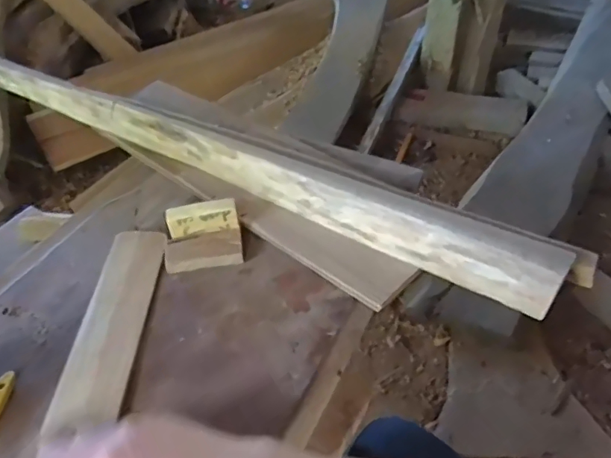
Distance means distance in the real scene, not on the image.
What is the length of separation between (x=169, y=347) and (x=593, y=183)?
148.7 centimetres

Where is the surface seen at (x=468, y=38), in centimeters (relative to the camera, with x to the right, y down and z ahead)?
(62.7, -73.8, 203.2)

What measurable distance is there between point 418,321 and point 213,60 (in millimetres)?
1742

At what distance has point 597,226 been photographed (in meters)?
1.555

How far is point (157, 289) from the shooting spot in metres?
0.523

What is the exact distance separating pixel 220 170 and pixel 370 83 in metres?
1.507

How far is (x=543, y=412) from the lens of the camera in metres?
1.171

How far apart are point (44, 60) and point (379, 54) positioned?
1.382m

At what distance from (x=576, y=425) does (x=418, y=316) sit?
1.354ft

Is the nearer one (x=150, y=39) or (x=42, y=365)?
(x=42, y=365)

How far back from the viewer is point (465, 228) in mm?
491

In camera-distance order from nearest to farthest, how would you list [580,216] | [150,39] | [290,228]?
1. [290,228]
2. [580,216]
3. [150,39]

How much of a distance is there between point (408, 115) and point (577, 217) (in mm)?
708

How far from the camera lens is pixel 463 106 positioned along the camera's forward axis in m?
1.880

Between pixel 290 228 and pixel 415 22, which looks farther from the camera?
pixel 415 22

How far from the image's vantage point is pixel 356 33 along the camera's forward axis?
222.6 cm

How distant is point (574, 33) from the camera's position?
2160 millimetres

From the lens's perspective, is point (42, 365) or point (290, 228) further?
point (290, 228)

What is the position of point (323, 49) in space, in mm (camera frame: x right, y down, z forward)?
(74, -762, 2195)

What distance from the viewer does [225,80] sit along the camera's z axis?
256.7 cm

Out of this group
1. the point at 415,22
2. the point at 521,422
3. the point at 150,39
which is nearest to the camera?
the point at 521,422

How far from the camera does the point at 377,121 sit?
1838 mm

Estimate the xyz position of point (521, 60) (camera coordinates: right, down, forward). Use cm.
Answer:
(89.4, -70.0, 219.8)
